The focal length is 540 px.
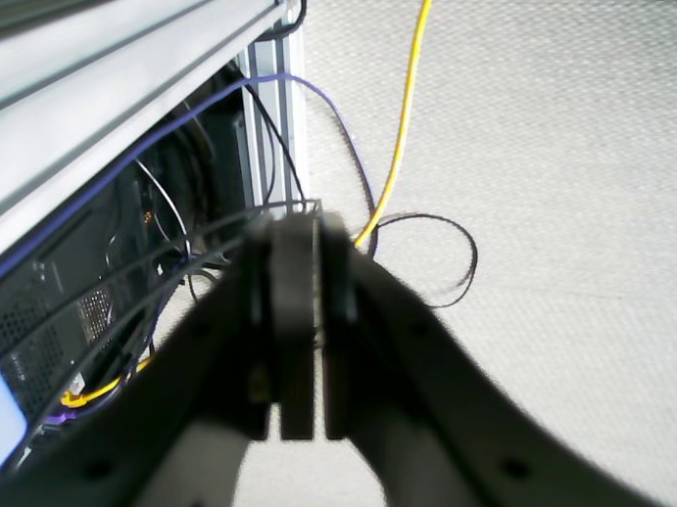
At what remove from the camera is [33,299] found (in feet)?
1.477

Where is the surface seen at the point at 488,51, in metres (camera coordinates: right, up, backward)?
(0.163, 0.221, -0.611)

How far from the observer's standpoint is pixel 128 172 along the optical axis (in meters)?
0.608

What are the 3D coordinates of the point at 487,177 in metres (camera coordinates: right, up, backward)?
(0.186, 0.094, -0.691)

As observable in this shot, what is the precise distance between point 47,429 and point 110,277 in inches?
6.62

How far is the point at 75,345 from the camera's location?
517mm

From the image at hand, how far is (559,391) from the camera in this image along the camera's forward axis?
2.867 ft

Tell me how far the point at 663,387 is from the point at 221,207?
0.722 metres

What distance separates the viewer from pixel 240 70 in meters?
0.623

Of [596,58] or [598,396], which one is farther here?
[598,396]

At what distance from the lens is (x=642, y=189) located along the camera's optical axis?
678 millimetres

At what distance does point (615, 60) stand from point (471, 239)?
262 mm

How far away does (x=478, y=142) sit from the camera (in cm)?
66.7

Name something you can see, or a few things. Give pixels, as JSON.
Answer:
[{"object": "yellow cable", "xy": [406, 106]}]

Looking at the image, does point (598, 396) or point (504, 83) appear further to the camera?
point (598, 396)

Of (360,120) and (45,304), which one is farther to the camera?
(360,120)

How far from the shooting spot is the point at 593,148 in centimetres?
65.8

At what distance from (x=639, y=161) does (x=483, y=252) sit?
8.30 inches
